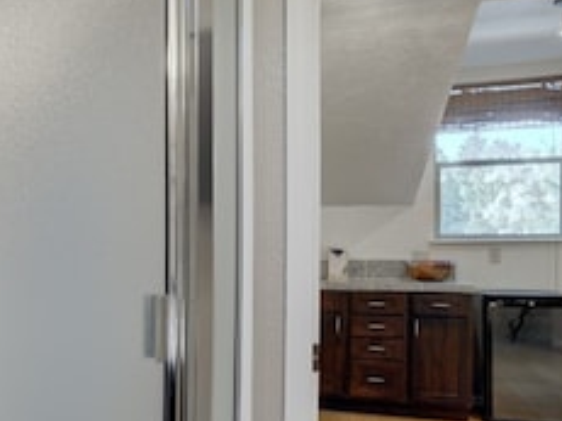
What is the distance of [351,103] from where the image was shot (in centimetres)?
400

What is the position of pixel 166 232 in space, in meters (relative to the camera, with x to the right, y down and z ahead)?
(-0.19, 0.03, 0.99)

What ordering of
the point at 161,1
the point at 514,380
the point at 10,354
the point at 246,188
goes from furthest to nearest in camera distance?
the point at 514,380, the point at 246,188, the point at 161,1, the point at 10,354

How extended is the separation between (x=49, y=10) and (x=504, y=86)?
5109 millimetres

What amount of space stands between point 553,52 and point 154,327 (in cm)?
499

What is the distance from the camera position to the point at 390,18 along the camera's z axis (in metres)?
3.31

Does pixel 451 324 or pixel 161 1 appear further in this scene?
pixel 451 324

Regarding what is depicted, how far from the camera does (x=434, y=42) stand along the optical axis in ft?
11.7

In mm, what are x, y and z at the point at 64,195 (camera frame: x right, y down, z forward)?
(-323, -24, 880)

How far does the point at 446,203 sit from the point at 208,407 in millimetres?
4687

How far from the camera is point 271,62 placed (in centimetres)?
158

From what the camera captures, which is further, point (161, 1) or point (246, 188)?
point (246, 188)

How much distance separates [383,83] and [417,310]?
1.82 metres

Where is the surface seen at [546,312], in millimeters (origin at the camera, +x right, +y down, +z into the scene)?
(1661, 716, 4901)

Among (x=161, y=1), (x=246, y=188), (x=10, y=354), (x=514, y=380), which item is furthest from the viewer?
(x=514, y=380)

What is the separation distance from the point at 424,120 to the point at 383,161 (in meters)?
0.53

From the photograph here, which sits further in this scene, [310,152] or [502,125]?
[502,125]

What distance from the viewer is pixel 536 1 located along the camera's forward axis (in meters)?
4.18

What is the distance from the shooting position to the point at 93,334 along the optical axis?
91 centimetres

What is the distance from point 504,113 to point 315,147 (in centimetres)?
430

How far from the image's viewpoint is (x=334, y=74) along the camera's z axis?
3.72m

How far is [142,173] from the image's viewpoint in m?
0.97

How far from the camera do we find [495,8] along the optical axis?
4.25 m
